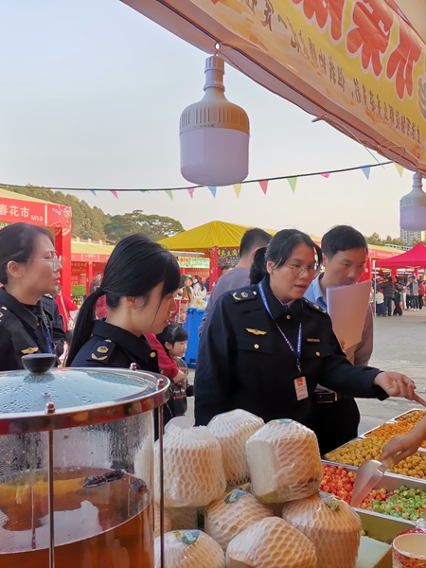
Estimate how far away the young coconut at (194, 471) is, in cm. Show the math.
Endpoints: (191, 426), (191, 507)
Real size ≈ 14.2 cm
Size in pixels = 507 − 426 = 81 px
Focal length ≈ 570 px
Distance = focal length × real size ÷ size in pixels = 570 × 14.2 ÷ 81 = 99.9 cm
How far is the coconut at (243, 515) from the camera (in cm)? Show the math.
Endpoints: (207, 533), (256, 499)
Real size ≈ 10.9 cm
Size in pixels = √((256 − 207)² + (533 − 499)²) = 60 px
Distance = focal length × real size ÷ size in pixels = 570 × 10.9 ÷ 60 = 103.5 cm
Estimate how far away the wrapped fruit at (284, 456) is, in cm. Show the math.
Endpoints: (285, 418), (285, 502)
Real size ≈ 14.3 cm
Size in pixels = 502 − 418 = 84 px
Distance = focal length × real size ÷ size in pixels = 570 × 14.3 ÷ 84 = 97.0 cm
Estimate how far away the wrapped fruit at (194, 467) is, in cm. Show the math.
Endpoints: (189, 426), (189, 507)
Real size ≈ 14.2 cm
Size in pixels = 507 − 426 = 81 px
Distance = focal length × real size ÷ size in pixels = 570 × 14.2 ÷ 81 = 99.9 cm
